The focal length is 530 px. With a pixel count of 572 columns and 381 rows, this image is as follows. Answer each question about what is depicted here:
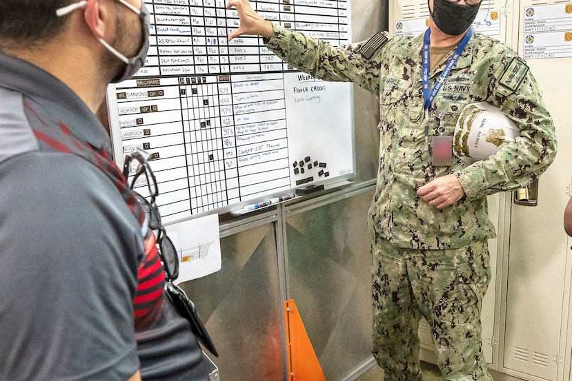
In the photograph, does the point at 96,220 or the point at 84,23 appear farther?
the point at 84,23

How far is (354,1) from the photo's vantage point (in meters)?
2.47

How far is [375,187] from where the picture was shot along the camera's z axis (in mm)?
2513

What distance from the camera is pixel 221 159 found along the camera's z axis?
76.3 inches

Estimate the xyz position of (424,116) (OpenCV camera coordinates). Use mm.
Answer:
(511, -272, 1941)

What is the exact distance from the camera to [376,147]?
2.69 metres

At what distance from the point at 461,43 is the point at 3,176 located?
5.69ft

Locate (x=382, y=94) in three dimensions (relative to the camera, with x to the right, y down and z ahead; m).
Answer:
(0.38, -0.38, 2.10)

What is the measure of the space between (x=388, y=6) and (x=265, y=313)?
160 cm

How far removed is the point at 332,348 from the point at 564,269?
3.77 feet

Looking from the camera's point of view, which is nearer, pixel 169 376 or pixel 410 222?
pixel 169 376

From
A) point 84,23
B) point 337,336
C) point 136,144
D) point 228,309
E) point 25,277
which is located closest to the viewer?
point 25,277

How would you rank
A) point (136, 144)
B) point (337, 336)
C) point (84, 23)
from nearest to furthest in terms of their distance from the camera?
point (84, 23), point (136, 144), point (337, 336)

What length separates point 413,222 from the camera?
195cm

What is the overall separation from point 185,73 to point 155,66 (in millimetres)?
113

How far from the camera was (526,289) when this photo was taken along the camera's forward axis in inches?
97.1

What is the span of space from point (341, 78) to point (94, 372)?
5.70 feet

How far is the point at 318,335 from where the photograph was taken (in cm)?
255

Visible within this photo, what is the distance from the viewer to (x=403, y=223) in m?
1.97

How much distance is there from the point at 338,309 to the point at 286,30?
1394mm

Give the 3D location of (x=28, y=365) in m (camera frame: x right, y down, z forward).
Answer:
(-0.27, 0.18, 0.56)

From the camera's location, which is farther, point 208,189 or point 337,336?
point 337,336

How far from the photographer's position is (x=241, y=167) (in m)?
2.02
